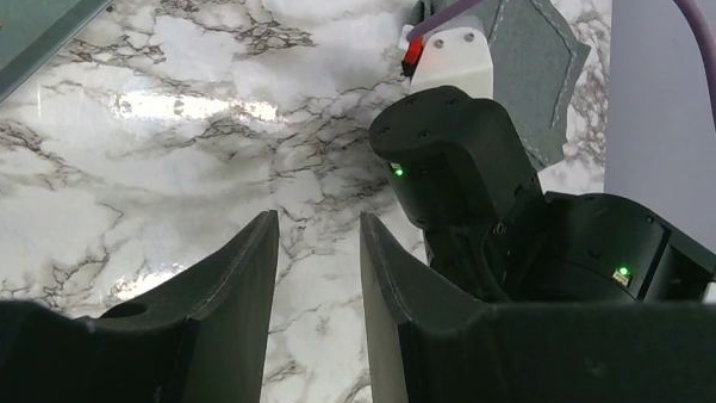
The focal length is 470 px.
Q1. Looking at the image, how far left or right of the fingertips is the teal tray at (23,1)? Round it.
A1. Left: 16 centimetres.

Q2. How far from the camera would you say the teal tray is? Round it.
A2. 25 centimetres.

